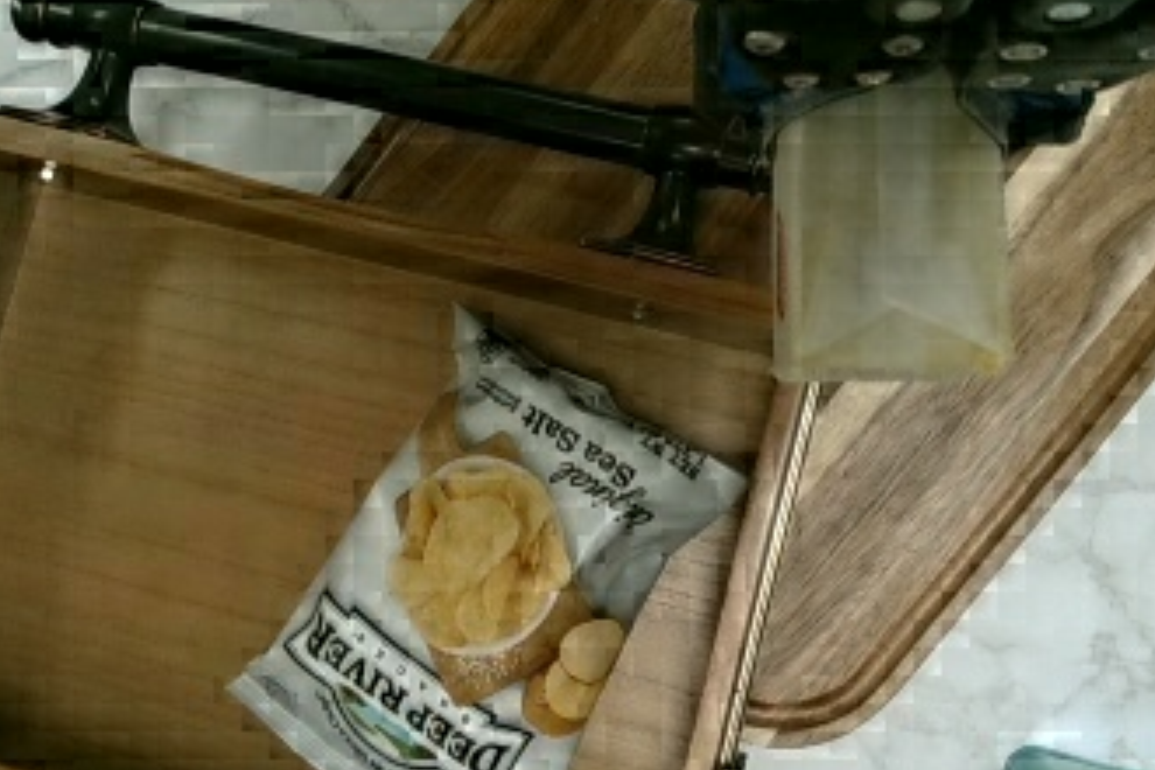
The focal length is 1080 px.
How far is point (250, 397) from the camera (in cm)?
44.6
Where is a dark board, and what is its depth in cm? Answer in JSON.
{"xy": [1027, 456], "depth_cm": 42.1}
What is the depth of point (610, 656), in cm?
38.2
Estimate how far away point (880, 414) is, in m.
0.43
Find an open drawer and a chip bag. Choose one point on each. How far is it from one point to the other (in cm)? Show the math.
Open drawer: pixel (169, 474), depth ~ 44.7 cm
Chip bag: pixel (491, 586), depth ~ 37.7 cm
Offset in the image plane ~ 14.7 cm
Depth offset = 44.7 - 37.7 = 7.0 cm
Total distance = sqrt(offset in the image plane**2 + depth offset**2) = sqrt(14.7**2 + 7.0**2) = 16.3 cm
